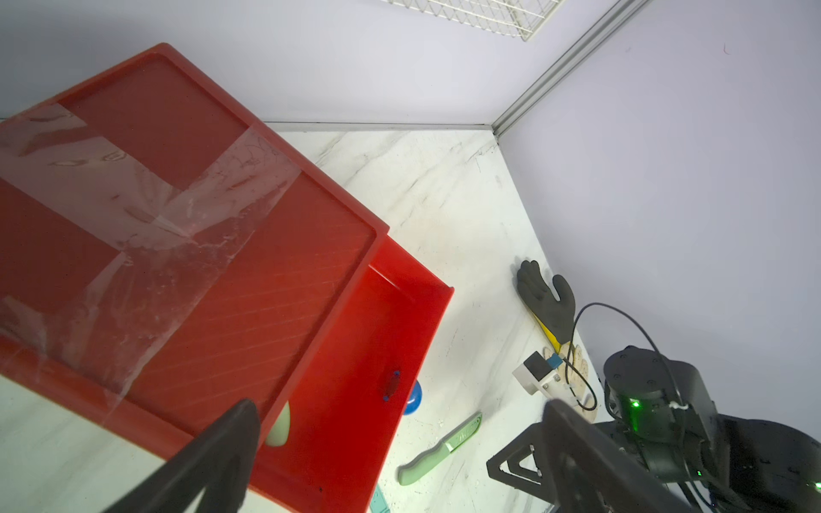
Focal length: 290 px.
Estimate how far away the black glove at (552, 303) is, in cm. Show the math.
Real size ≈ 18.1 cm
Edge pixels: (525, 260), (572, 333)
Size in the image = √((572 - 525)² + (333 - 260)²) = 87 px
Depth = focal length × real size / size in the image = 290 × 18.1 / 87 = 60.3 cm
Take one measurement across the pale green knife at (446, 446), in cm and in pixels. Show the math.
Real size ≈ 15.9 cm
Edge pixels: (399, 481), (480, 422)
Size in the image = √((480 - 399)² + (481 - 422)²) = 100 px
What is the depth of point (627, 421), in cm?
30.3
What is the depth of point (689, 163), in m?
0.515
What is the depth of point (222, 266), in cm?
17.8
